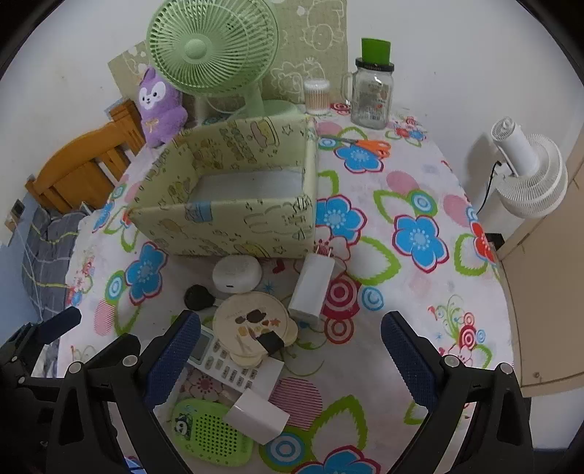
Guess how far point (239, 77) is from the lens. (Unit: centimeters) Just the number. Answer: 25.5
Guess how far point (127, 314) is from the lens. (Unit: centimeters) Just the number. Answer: 24.0
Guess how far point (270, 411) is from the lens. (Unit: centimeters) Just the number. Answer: 15.1
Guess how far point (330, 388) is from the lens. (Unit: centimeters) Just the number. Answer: 18.3
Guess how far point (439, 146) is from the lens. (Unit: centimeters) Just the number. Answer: 53.0
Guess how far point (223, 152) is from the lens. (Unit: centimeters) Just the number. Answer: 29.4
